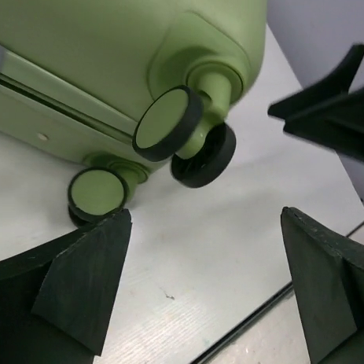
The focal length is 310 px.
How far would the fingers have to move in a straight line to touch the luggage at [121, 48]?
The luggage at [121, 48] is 5.1 in away.

